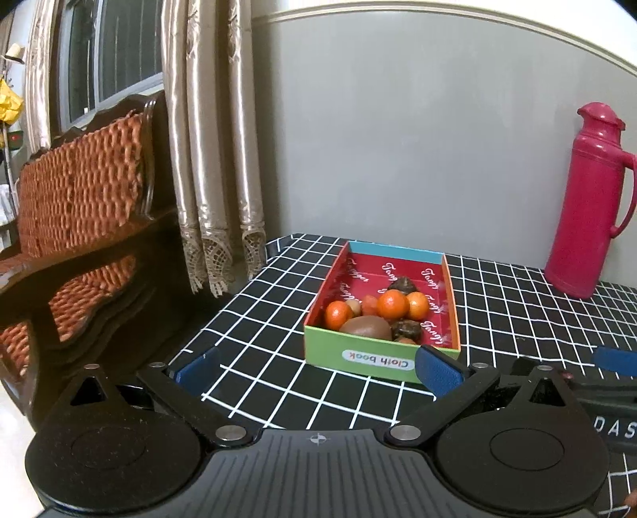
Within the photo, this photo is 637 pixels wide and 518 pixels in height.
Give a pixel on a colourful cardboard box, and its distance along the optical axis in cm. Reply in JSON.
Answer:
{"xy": [358, 356], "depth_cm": 30.8}

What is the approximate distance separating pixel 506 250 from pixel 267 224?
61.2 centimetres

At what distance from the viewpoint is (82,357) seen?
49.3cm

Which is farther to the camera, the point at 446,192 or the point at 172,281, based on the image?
the point at 172,281

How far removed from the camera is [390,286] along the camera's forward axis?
0.445 m

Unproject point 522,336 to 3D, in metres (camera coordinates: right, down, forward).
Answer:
(0.304, 0.092, 0.359)

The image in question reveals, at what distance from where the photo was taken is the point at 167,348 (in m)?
0.747

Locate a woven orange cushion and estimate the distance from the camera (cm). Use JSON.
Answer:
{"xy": [80, 224], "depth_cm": 78.1}

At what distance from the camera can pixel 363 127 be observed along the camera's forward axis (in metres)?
0.585

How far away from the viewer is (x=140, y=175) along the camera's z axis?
0.644 m

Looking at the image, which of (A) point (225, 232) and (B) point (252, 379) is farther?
(A) point (225, 232)

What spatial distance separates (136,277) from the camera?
0.683 metres

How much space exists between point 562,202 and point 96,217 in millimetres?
1264

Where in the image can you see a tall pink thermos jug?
(585,203)

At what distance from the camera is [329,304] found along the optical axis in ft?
1.251

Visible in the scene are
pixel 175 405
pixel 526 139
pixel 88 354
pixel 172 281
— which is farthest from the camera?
pixel 172 281

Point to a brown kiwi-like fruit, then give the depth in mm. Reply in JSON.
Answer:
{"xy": [365, 327], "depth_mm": 333}

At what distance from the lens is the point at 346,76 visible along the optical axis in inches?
21.26

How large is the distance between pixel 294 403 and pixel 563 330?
1.432ft

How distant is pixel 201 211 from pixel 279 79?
36.5 cm

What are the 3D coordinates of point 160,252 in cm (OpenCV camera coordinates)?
(-41.5, -6.1, 70.4)
